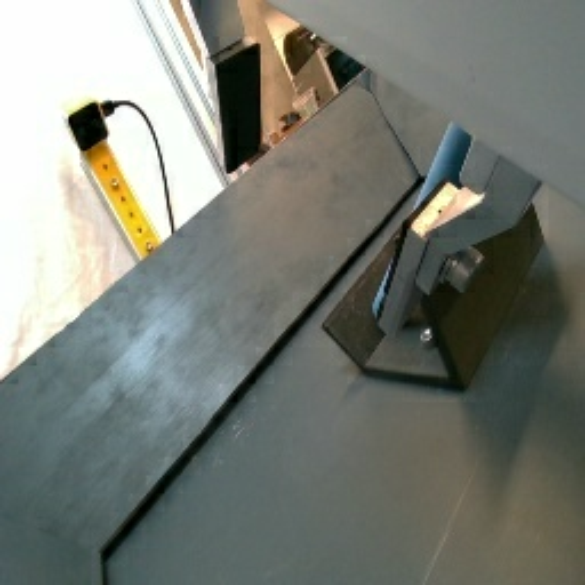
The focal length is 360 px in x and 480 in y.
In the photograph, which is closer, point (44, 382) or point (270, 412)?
point (270, 412)

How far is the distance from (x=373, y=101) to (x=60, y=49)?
490 mm

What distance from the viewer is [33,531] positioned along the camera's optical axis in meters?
0.30

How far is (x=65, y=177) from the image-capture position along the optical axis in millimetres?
503

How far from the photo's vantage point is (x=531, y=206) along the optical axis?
23.8 cm

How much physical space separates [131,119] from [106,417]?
0.36m

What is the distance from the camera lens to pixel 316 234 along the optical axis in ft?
1.53

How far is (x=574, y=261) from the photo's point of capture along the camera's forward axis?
21.1cm

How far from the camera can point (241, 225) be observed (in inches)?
18.96

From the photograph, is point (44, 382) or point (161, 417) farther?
point (44, 382)

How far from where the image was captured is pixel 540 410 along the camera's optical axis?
159mm

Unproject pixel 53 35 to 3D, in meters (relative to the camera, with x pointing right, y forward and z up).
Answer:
(-0.335, 0.511, 0.281)

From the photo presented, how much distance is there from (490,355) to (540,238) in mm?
91

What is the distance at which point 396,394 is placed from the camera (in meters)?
0.23

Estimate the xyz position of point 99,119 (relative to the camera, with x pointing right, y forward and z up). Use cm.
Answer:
(-24.9, 47.4, 17.5)

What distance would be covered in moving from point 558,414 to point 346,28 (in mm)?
156

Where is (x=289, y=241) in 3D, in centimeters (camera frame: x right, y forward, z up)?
(0.4, 46.3, 5.2)

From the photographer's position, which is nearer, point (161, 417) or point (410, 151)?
point (161, 417)

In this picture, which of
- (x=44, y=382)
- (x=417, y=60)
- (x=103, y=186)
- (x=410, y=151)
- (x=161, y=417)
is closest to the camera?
(x=417, y=60)

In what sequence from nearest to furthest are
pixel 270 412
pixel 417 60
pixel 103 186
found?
pixel 417 60
pixel 270 412
pixel 103 186

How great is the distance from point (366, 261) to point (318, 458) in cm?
23.8

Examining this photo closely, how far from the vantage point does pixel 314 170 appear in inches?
20.90

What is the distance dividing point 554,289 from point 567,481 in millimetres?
105
